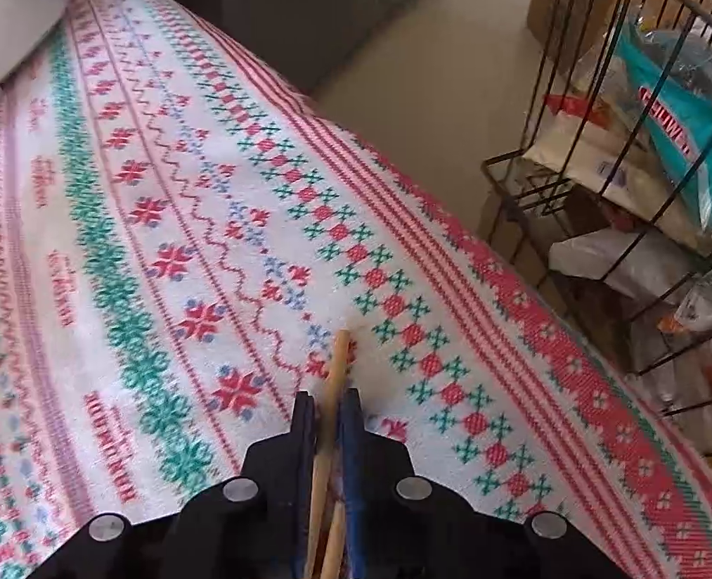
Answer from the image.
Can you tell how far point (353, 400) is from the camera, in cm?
About 11.4 cm from the camera.
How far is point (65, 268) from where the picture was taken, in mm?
Looks like 150 mm.
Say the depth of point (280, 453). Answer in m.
0.091 m.
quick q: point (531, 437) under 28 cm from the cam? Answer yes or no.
yes
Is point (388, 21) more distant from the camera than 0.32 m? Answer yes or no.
yes
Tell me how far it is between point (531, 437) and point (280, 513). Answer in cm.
roughly 8.0 cm
